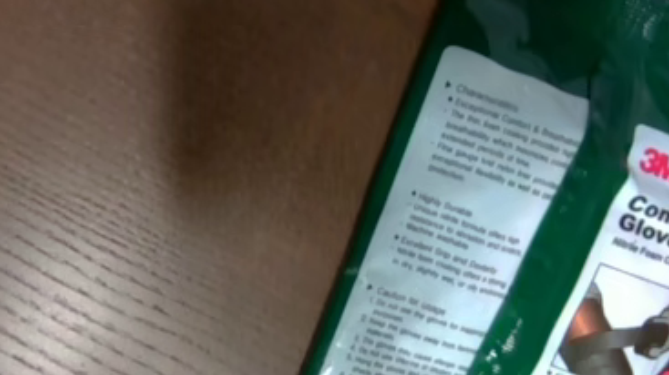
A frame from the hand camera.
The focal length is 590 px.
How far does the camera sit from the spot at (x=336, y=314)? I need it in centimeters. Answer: Approximately 19.7 centimeters.
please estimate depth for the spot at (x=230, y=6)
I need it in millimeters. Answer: It's roughly 187 millimeters from the lens.
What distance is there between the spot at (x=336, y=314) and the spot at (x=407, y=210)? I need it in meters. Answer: About 0.041 meters.
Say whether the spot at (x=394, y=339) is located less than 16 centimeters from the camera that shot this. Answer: no
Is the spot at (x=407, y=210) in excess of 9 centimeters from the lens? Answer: yes
